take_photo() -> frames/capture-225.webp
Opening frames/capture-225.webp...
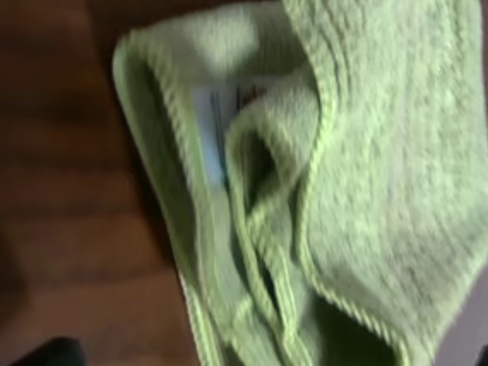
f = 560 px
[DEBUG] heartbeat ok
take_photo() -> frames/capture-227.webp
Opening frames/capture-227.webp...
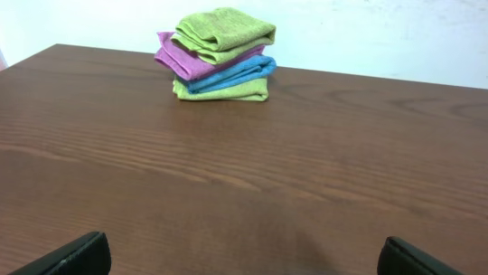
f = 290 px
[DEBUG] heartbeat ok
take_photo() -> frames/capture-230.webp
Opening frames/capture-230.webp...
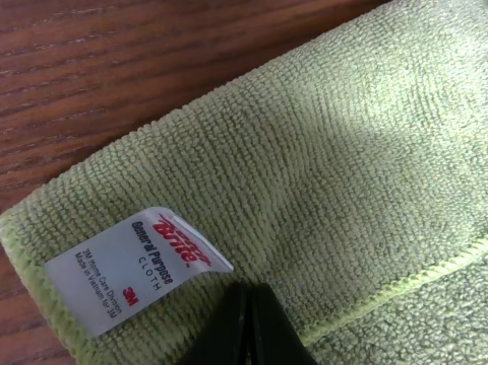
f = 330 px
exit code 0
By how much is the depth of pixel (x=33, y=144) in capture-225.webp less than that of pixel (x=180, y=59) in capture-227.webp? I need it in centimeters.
33.3 cm.

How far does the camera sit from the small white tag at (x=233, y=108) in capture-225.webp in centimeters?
~12.2 cm.

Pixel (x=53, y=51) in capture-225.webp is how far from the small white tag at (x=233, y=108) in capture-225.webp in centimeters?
~3.9 cm.

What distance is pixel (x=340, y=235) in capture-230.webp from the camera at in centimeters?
~9.4 cm.

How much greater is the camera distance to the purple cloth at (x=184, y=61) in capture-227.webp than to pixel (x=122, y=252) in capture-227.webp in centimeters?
~18.3 cm.

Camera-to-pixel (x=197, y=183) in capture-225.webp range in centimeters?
~11.5 cm.

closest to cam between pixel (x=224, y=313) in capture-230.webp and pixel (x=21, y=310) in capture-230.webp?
Pixel (x=224, y=313) in capture-230.webp.

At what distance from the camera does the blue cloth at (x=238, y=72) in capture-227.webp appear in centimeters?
~48.0 cm.

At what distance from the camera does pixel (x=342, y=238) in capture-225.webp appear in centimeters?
~14.5 cm.

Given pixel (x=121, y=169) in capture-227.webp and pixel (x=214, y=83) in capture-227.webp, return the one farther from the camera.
Pixel (x=214, y=83) in capture-227.webp.

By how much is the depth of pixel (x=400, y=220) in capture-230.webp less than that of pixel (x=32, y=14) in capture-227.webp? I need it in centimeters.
57.1 cm.

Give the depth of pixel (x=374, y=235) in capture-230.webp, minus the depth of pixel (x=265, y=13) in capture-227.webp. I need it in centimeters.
-50.0 cm.

